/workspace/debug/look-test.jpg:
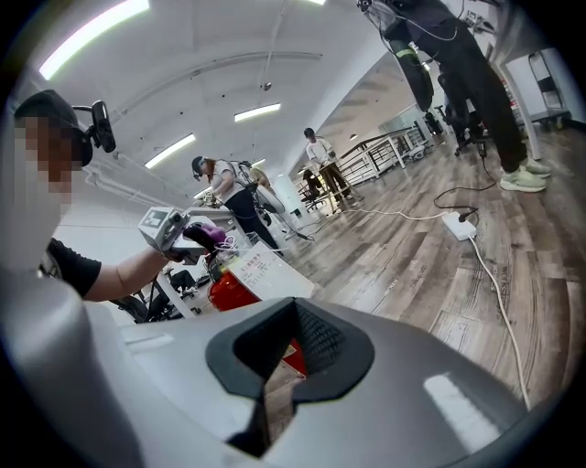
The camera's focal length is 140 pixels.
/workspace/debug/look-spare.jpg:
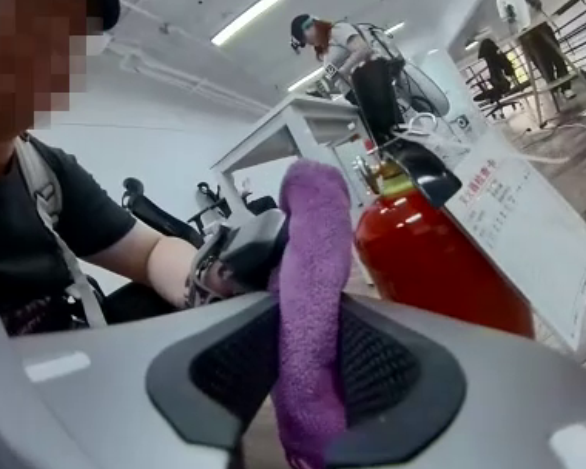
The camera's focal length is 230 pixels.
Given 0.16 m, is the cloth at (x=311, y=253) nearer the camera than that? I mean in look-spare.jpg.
Yep
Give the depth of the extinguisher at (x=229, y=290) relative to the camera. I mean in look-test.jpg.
Close to 0.19 m.
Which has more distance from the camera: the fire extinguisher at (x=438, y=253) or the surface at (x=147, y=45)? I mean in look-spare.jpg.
Probably the surface at (x=147, y=45).
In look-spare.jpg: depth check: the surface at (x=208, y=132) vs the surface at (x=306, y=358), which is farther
The surface at (x=208, y=132) is the farther one.
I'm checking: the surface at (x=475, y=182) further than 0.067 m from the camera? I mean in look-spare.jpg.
Yep
